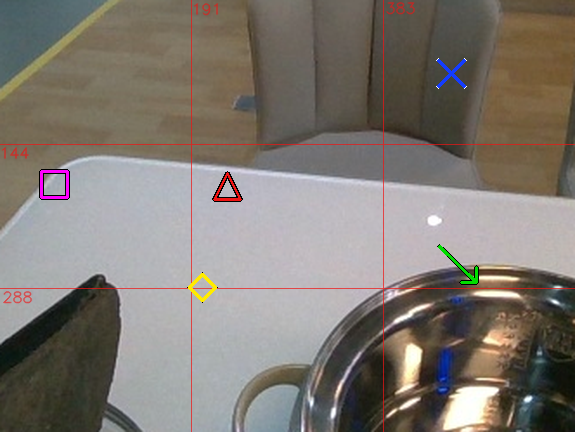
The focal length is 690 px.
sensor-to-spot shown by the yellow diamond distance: 0.662 m.
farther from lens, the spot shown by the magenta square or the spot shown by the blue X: The spot shown by the blue X.
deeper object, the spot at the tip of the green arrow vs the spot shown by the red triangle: The spot shown by the red triangle.
